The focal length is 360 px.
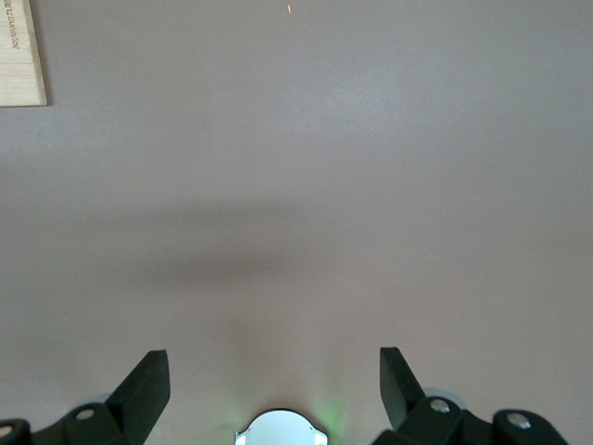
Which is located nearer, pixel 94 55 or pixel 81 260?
pixel 94 55

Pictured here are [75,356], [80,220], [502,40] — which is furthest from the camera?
[75,356]

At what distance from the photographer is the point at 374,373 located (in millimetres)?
706

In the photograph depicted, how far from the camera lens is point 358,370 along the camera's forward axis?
0.705 metres

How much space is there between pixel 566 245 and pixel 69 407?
1.024 meters

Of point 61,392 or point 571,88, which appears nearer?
point 571,88

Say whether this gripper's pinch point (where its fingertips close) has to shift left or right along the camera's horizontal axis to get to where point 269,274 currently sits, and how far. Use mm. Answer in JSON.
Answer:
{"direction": "left", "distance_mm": 44}

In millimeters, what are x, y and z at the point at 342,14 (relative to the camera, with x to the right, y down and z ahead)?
(69, -334, 567)

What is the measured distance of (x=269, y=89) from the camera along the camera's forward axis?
0.594 metres

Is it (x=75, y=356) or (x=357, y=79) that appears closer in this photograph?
(x=357, y=79)

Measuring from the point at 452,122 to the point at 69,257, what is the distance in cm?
73.0

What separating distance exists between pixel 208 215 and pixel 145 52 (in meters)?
0.289

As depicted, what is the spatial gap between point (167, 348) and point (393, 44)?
2.254ft

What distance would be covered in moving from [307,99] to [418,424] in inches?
22.22

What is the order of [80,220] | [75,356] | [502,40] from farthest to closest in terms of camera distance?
[75,356], [80,220], [502,40]

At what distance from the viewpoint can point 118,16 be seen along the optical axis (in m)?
0.574

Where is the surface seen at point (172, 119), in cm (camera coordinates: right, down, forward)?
(-21.5, -17.8, 60.8)

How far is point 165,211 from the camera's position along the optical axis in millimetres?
644

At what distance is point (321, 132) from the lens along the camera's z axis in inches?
23.92

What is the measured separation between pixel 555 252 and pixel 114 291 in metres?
0.821

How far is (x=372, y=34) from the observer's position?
1.879 ft

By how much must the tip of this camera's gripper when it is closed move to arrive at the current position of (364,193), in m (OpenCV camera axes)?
(0.126, -0.113, 0.465)

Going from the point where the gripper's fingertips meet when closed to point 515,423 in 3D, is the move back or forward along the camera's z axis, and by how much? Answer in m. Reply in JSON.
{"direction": "back", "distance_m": 0.070}

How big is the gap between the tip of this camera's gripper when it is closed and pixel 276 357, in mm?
577

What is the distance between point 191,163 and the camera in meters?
0.624

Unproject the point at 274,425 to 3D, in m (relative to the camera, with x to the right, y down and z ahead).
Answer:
(-0.048, 0.396, 0.702)

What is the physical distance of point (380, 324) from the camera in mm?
682
